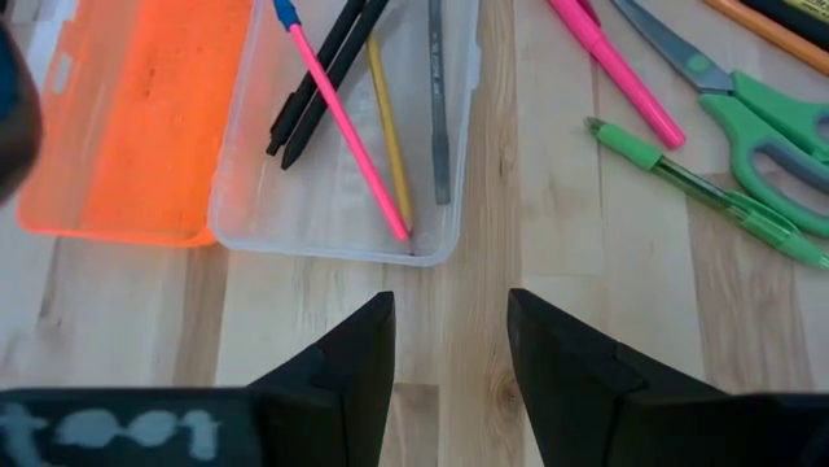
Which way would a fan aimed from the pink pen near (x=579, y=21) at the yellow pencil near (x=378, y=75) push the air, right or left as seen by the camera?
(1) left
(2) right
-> 1
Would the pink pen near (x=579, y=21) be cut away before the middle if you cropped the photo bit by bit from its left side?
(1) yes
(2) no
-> 2
